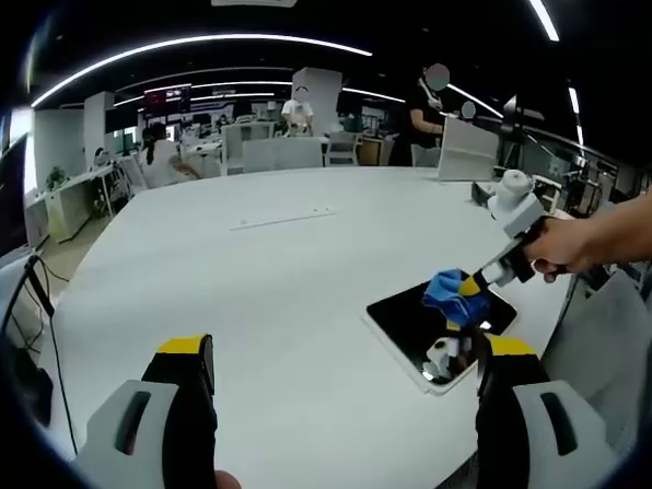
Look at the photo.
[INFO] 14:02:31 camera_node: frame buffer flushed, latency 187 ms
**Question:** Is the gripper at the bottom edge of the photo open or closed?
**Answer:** Open, with its jaws wide apart.

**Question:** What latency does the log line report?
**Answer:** 187 ms

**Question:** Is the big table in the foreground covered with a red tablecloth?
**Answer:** No, it's bare and white.

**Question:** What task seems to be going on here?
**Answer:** Someone seems to be wiping a dark, shiny tablet-like panel with a blue cloth held in a hand-held gripper.

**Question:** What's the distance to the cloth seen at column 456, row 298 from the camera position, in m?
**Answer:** roughly 0.293 metres

